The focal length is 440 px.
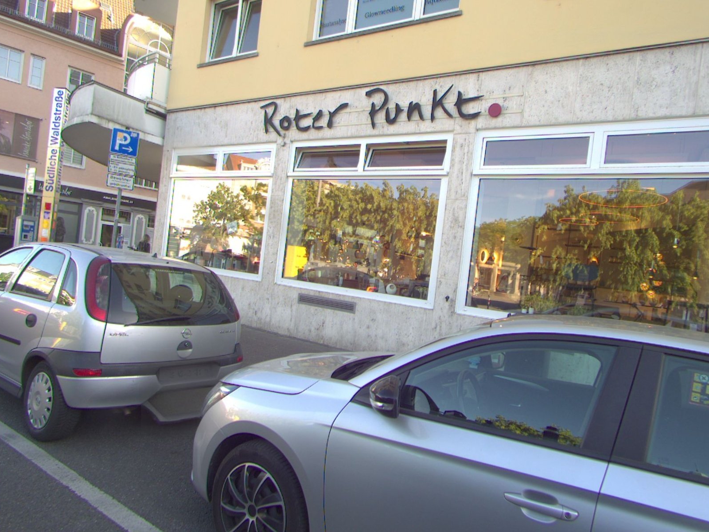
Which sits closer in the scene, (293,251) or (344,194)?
(293,251)

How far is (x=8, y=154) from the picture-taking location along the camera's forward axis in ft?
75.3

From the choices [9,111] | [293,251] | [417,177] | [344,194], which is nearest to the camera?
[417,177]

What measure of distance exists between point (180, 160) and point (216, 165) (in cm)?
120

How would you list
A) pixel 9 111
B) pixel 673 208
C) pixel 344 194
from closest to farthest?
pixel 673 208, pixel 344 194, pixel 9 111

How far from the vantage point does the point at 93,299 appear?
10.9 ft

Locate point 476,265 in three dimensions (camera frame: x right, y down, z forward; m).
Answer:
(1.87, -0.01, 6.58)

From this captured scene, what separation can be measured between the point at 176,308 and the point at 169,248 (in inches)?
274

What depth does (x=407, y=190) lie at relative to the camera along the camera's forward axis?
1223 centimetres

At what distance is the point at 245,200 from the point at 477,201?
10891 mm

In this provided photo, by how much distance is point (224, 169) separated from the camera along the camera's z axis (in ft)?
31.1

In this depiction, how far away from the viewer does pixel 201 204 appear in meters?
11.1

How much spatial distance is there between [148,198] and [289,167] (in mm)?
21094

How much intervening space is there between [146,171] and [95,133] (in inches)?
182

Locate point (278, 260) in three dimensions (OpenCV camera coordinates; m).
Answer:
(-1.43, -0.11, 8.36)

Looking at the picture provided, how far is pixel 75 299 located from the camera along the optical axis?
3.26 metres

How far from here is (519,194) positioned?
1123 centimetres

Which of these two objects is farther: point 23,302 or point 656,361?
point 23,302

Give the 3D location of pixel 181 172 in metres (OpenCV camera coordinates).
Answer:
(-3.88, -2.03, 10.19)

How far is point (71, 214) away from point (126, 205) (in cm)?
267

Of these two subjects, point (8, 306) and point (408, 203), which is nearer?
point (8, 306)

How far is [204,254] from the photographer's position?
11.3 m

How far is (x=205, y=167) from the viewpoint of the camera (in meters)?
11.2
